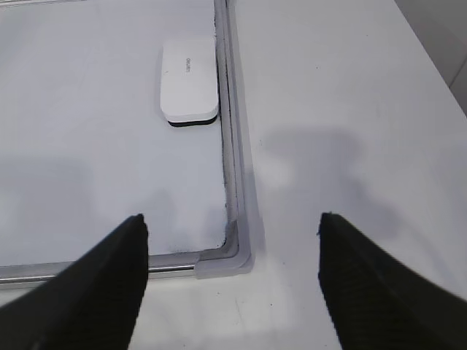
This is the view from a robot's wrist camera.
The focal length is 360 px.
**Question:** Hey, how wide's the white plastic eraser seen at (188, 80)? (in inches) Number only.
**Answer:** 2.5

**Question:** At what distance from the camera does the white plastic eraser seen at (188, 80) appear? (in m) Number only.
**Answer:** 0.411

